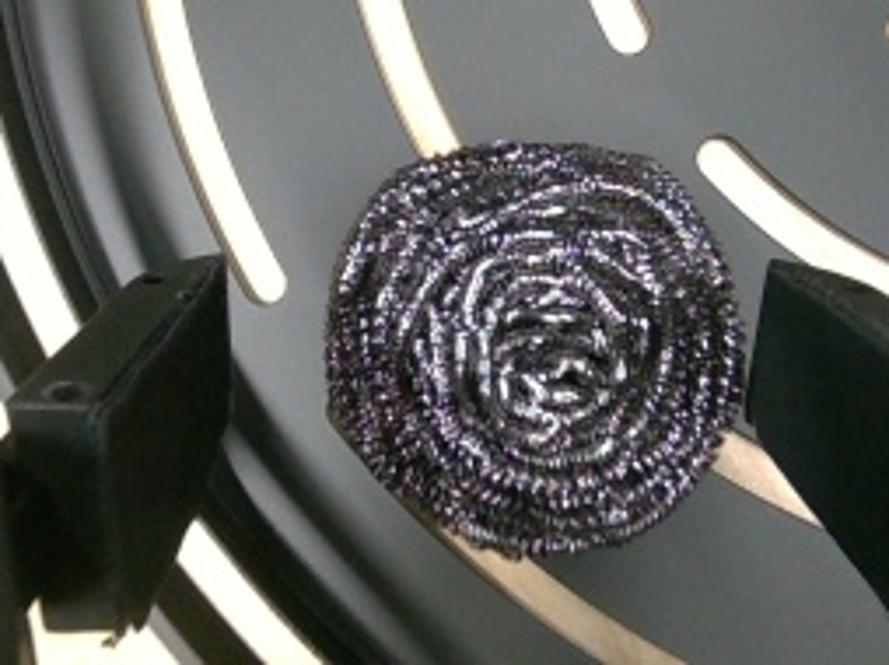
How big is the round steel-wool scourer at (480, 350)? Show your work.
Real size ≈ 5.6 cm
Opposite edges: (327, 350), (740, 350)
Size in the image = 740 − 327 = 413 px
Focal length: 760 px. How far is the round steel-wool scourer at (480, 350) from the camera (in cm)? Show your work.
Distance from the camera = focal length × real size / size in the image = 760 × 5.6 / 413 = 10.3 cm
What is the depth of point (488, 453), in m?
0.104
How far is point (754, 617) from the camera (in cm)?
13.8
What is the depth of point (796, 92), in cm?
13.9
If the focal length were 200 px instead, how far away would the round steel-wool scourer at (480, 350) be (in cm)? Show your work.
Distance from the camera = focal length × real size / size in the image = 200 × 5.6 / 413 = 2.7 cm
